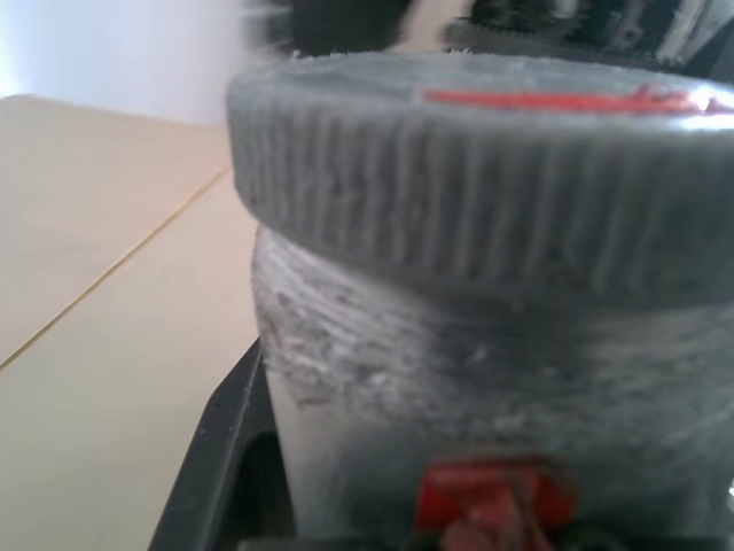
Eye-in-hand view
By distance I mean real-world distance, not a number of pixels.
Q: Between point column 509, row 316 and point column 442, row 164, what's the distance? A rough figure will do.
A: The direct distance between point column 509, row 316 and point column 442, row 164 works out to 2 cm.
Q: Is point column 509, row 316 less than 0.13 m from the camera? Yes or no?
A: Yes
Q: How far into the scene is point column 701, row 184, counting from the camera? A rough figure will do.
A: From where the picture was taken, point column 701, row 184 is about 5 cm away.
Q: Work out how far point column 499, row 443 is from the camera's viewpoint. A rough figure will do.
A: Point column 499, row 443 has a depth from the camera of 6 cm.
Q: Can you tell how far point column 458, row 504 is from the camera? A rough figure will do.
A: The distance between the lens and point column 458, row 504 is 6 cm.
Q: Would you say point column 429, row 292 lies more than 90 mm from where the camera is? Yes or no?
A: No
